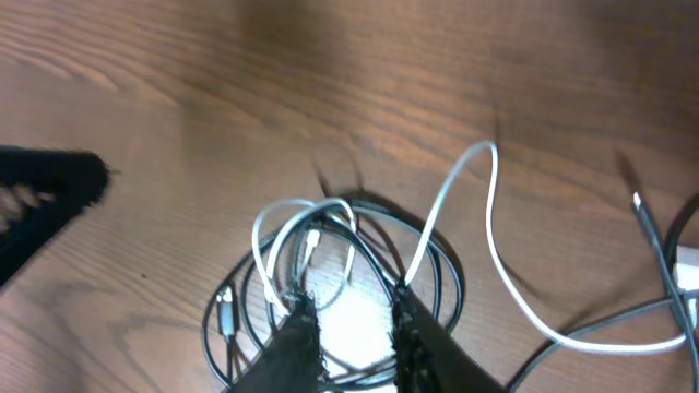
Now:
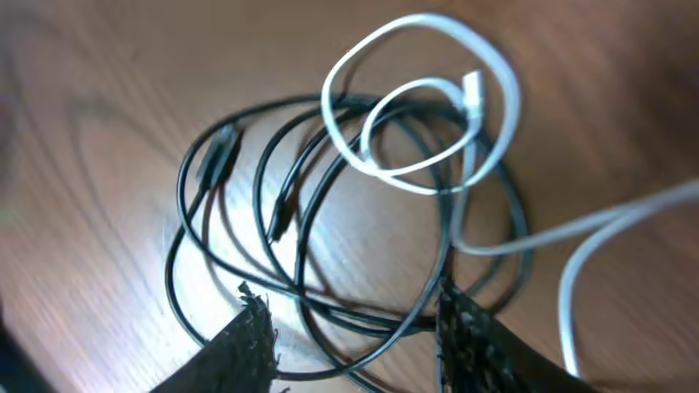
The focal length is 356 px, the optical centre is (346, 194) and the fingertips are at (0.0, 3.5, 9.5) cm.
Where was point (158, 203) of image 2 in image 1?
[202, 367]
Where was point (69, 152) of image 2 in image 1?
[128, 367]
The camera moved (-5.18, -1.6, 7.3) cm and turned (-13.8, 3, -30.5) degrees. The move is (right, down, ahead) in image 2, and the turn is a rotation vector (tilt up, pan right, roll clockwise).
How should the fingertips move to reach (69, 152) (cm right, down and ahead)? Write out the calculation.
Match in image 1: (128, 367)
Lens distortion: small
Without the rotation = (128, 367) rotated by (13.8, -3, 30.5) degrees = (77, 145)
Parallax in x = 77 - 69 = 8 px, too small to triangulate
Depth by eye: about 25.0 cm
Right of the camera: about -19.7 cm
Down from the camera: about -3.0 cm
Offset = (right, down, depth) - fingertips = (-19.7, -3.0, 25.0) - (0.0, 3.5, 9.5) = (-19.7, -6.5, 15.5) cm
If I closed now, would that point be between the fingertips? no
